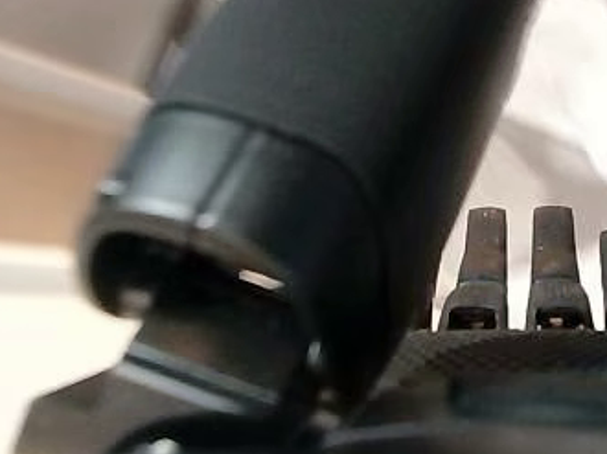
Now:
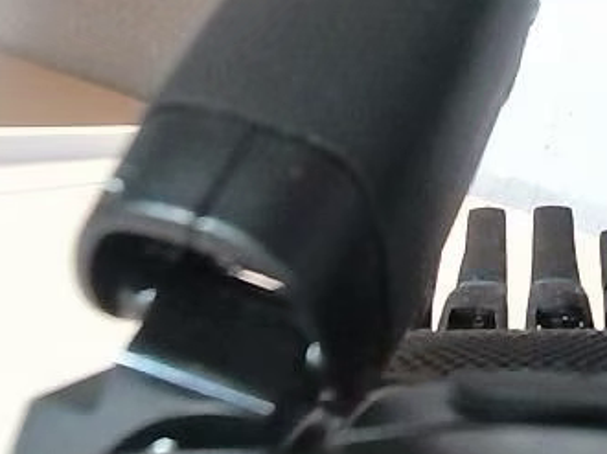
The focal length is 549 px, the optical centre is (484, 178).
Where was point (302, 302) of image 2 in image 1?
on the gripper
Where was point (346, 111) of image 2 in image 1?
on the gripper
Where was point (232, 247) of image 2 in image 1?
on the gripper
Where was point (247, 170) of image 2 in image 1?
on the gripper
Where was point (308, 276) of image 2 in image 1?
on the gripper
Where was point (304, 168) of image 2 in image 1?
on the gripper
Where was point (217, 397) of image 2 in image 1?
moved
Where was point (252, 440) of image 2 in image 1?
on the gripper
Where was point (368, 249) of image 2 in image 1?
on the gripper
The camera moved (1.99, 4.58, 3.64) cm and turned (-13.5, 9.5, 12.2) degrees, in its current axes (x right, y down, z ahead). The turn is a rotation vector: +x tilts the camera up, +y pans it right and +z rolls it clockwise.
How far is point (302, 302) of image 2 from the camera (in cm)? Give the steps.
Match in image 1: it moves with the camera, so can't triangulate
Estimated depth ≈ 4.9 cm
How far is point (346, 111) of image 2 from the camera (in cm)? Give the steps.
Match in image 1: it moves with the camera, so can't triangulate
Estimated depth ≈ 5.2 cm
